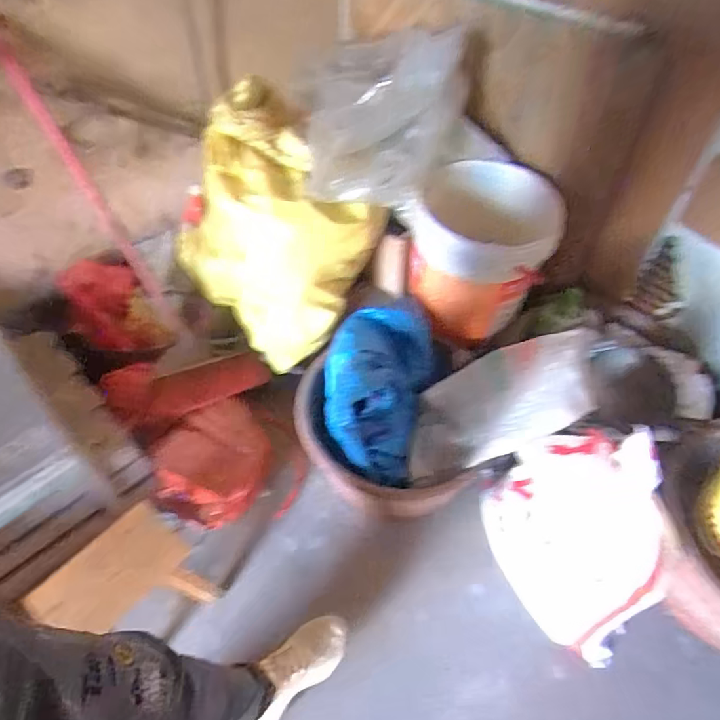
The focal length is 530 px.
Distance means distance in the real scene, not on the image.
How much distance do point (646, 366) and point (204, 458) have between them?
3.288 feet

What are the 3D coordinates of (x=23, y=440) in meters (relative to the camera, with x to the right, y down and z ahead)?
(-0.592, 0.143, 0.926)

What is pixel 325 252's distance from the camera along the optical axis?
3.899 feet

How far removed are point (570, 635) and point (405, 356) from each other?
62.7 centimetres

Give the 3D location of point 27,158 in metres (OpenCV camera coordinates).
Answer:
(-0.717, -0.434, 1.133)

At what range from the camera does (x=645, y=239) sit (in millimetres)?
1154

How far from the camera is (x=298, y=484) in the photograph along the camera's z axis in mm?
1258

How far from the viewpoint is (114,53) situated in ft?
3.639

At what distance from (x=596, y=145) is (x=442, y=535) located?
91.9 centimetres

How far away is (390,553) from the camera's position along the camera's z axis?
45.29 inches

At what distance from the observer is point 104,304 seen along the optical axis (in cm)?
137.2

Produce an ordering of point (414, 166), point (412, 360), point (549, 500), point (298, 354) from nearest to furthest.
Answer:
point (549, 500) → point (414, 166) → point (412, 360) → point (298, 354)

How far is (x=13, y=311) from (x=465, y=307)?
1101 mm

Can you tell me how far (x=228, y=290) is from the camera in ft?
4.277

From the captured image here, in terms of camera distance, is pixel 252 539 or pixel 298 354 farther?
pixel 298 354

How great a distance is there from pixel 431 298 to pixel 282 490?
57.6 cm

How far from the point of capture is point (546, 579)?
94.6cm

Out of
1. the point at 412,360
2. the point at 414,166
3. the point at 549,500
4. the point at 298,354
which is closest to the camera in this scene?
the point at 549,500

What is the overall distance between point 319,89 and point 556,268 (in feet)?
2.211

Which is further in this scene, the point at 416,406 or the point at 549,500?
the point at 416,406

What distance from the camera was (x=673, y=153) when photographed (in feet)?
3.538

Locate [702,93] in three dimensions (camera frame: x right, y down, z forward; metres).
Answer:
(0.648, -0.504, 0.994)
